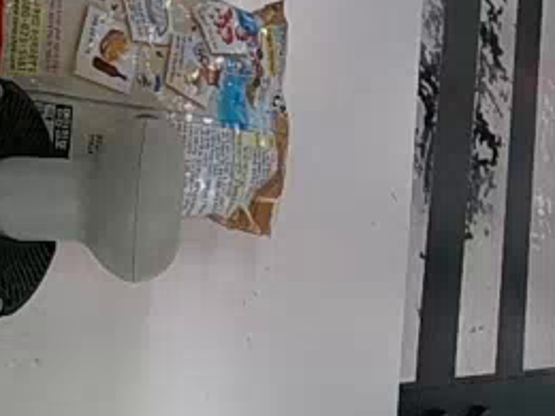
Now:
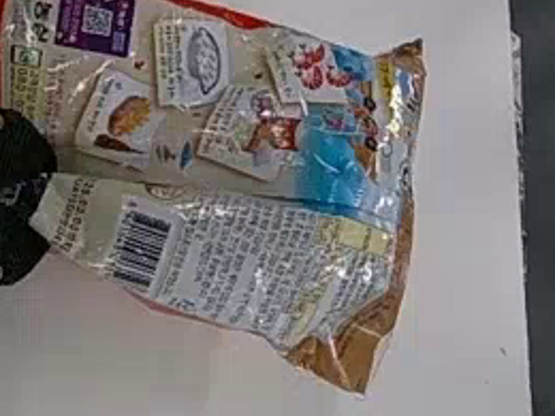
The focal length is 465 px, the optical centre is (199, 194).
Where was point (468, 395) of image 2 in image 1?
[365, 229]
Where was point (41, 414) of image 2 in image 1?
[75, 270]
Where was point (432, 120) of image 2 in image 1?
[351, 11]
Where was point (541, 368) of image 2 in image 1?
[439, 199]
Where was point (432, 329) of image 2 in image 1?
[342, 185]
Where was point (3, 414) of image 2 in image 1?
[50, 273]
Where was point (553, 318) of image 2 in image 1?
[454, 158]
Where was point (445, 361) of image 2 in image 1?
[350, 207]
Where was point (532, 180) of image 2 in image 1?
[450, 32]
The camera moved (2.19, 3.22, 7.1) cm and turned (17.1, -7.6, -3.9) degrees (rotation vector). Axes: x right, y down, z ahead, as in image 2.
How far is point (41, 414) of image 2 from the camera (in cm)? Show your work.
Same point in image 1: (75, 270)
Lens distortion: small
With the camera's turn undone = (75, 270) rotated by (-17.1, 7.6, 3.9) degrees = (121, 413)
Shift in x = 121 - 41 = 80 px
Pixels from centre = 121 - 199 = -78 px
Depth = (focal length · move right - pixels from centre · move ahead) / shift = (465 · 2.19 - (-78) · 7.1) / 80 = (1018.35 - (-553.8)) / 80 = 1572.15 / 80 = 19.7 cm
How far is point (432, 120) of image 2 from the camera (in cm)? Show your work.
Same point in image 1: (351, 11)
Lens distortion: small
With the camera's turn undone = (351, 11) rotated by (-17.1, 7.6, 3.9) degrees = (418, 165)
Shift in y = 165 - 120 = 45 px
Pixels from centre = 165 - 194 = -29 px
Depth = (focal length · move down - pixels from centre · move ahead) / shift = (465 · 3.22 - (-29) · 7.1) / 45 = (1497.3 - (-205.9)) / 45 = 1703.2 / 45 = 37.8 cm
